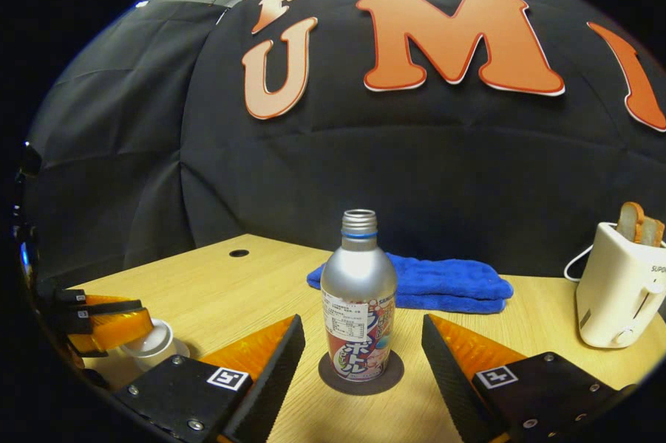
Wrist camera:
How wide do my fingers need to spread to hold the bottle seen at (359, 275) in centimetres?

Roughly 4.9 cm.

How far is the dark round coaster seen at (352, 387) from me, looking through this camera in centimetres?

Roughly 16.4 cm.

